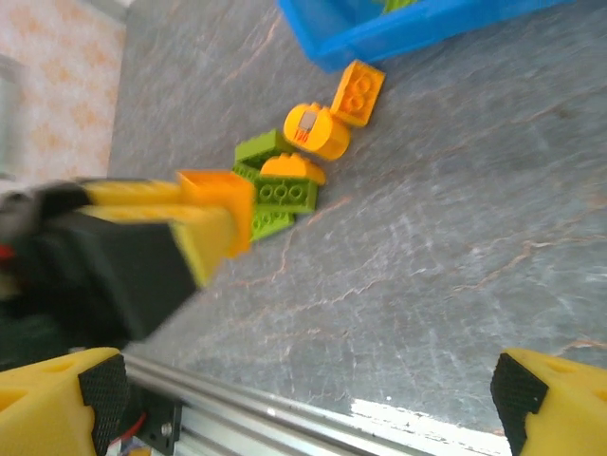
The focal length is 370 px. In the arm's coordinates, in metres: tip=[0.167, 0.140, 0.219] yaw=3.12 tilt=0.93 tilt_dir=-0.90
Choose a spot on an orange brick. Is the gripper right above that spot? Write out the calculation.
Orange brick: at (358, 92)
Where the gripper would land: (511, 326)
Error right in the picture ≈ -0.098 m
Error up in the picture ≈ 0.203 m
Picture right, in the arm's axes = (cos(yaw), sin(yaw)) = (cos(3.12), sin(3.12)) = (-1.000, 0.022)
Picture up, in the arm's axes = (-sin(yaw), cos(yaw)) = (-0.022, -1.000)
Move = error right * picture right + error up * picture up = -0.098 * (-1.000, 0.022) + 0.203 * (-0.022, -1.000) = (0.094, -0.205) m
Target = tip + move = (0.167, 0.140) + (0.094, -0.205) = (0.261, -0.065) m
Distance to move = sqrt(0.094^2 + (-0.205)^2) = 0.226 m
Lined up (within 0.02 m)? 0.226 >= 0.02, so no
